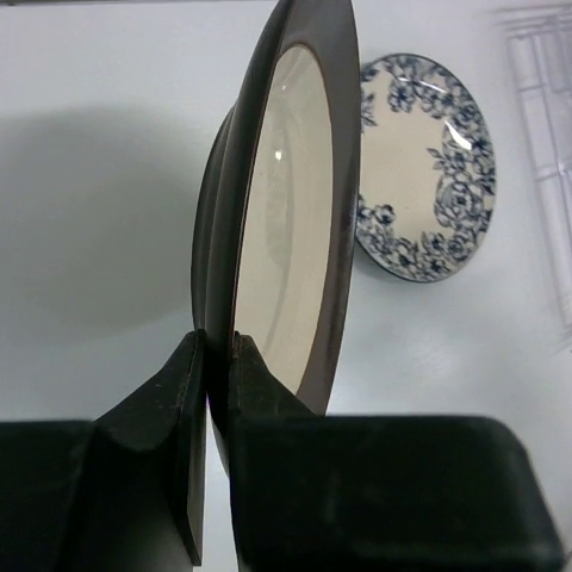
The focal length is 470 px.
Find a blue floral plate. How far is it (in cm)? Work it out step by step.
Position in the image: (428, 169)
Endpoints: (423, 282), (430, 60)
Size in pixels = √((430 - 423)² + (282 - 60)²) = 222 px
Actual size ≈ 21.7 cm
Depth = focal length · actual size / size in pixels = 470 · 21.7 / 222 = 45.9 cm
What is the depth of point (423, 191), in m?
0.468
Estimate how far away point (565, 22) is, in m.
0.591
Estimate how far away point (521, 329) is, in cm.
54.8
